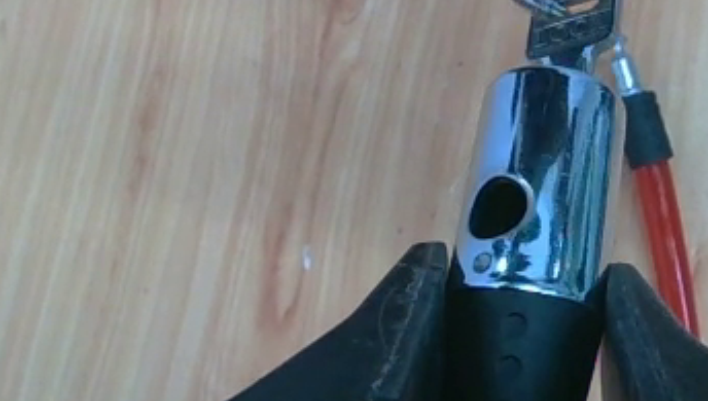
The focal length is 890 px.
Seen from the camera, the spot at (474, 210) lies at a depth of 132mm.
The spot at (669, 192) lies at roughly 310mm from the camera.
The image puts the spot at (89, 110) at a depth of 426mm.
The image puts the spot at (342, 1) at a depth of 383mm.
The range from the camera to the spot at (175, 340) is 389mm.
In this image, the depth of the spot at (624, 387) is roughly 96mm.
